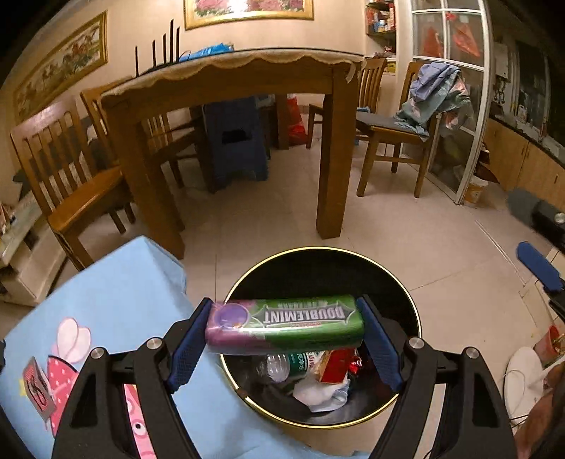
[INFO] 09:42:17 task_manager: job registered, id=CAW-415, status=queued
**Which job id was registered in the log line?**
The registered job id is CAW-415.

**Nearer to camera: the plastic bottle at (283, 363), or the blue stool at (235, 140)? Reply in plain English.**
That's the plastic bottle.

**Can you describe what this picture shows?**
A black gripper grasps a purple and green bottle over a round bin, with a cloth-covered surface on the left and a wooden table and chairs behind.

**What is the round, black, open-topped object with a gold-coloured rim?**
It is a bin with some rubbish inside.

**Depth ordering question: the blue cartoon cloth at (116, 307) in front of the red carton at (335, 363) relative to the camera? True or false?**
true

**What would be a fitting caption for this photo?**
A gripper holds a colourful bottle above a waste bin in a dining room.

